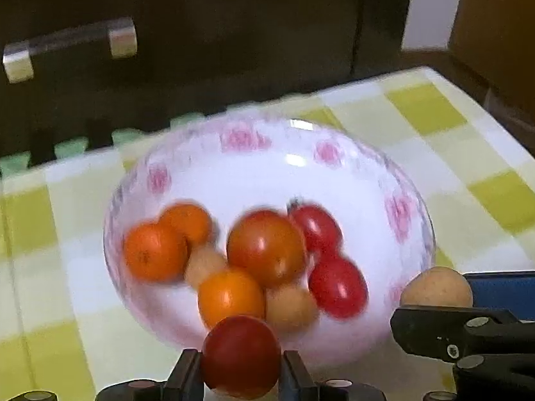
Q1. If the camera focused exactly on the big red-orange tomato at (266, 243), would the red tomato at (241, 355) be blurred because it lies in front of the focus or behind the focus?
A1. In front of the focus

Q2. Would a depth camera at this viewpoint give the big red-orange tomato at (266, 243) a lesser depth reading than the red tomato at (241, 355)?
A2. No

